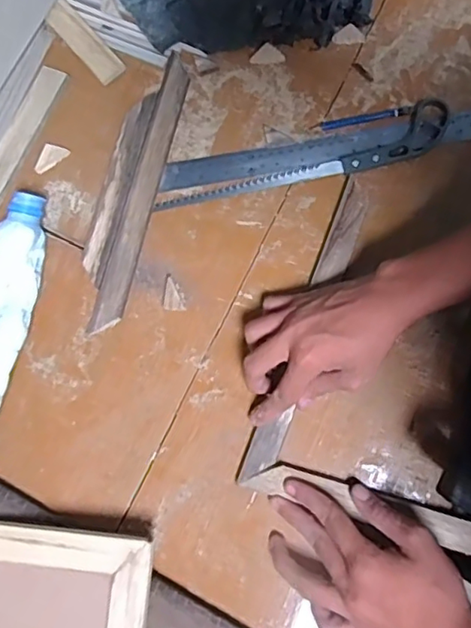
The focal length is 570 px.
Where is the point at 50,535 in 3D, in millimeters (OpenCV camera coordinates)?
(-150, 178, 501)

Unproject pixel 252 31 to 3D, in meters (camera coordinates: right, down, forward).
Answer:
(0.016, -0.278, 0.524)

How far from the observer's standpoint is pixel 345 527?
46.9cm

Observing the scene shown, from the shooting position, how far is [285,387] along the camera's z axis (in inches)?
18.82

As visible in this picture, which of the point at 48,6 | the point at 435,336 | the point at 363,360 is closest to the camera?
the point at 363,360

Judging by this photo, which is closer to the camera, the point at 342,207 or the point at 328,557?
the point at 328,557

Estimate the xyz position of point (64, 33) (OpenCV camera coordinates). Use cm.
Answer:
(-17.4, -28.8, 55.8)

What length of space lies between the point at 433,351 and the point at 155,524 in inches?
11.36

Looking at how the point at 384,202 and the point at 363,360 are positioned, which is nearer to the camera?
the point at 363,360

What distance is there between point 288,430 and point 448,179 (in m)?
0.277

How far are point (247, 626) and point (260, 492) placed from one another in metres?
0.106

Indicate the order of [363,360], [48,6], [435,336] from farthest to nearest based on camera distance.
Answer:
1. [48,6]
2. [435,336]
3. [363,360]

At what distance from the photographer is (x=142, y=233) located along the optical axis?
1.770 feet

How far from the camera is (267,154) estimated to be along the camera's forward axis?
0.540 metres

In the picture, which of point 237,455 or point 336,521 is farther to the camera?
point 237,455

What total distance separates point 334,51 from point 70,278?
34.7 cm

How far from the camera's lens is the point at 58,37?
56.0 cm

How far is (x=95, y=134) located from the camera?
56.3 centimetres

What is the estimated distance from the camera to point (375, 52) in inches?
21.14

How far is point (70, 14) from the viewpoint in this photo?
0.559 metres

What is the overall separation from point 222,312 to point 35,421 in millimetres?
195

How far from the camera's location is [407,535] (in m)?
0.451

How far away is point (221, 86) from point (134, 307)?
0.237 metres
